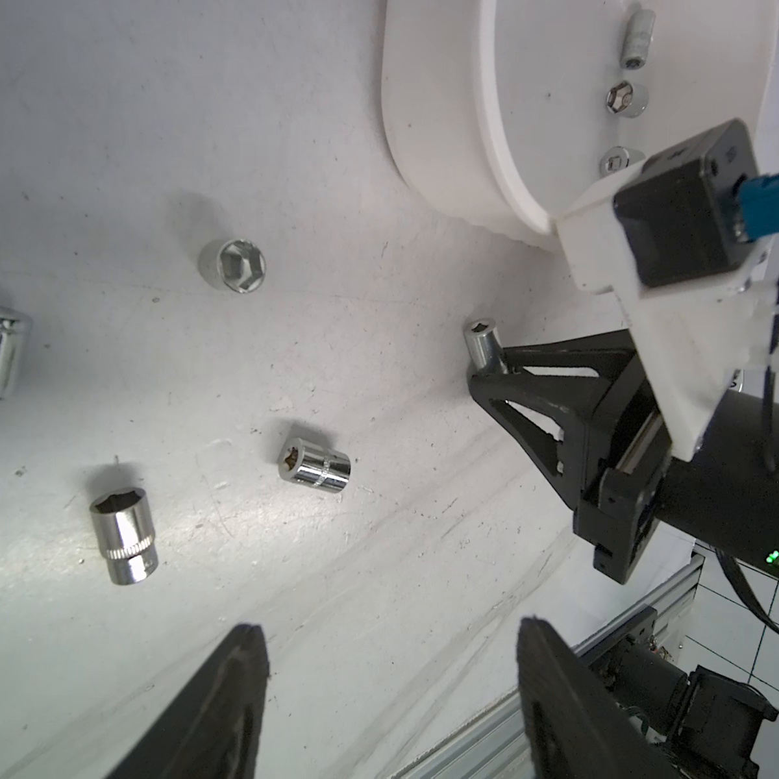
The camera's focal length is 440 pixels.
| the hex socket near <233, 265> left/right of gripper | Left. |
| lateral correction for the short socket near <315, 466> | Left. |
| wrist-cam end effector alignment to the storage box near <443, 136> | 0.9 inches to the right, 3.6 inches up. |
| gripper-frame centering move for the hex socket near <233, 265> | 1.7 inches to the left, 2.3 inches up. |
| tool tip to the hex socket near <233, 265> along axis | 2.9 inches. |
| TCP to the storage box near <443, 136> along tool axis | 4.0 inches. |
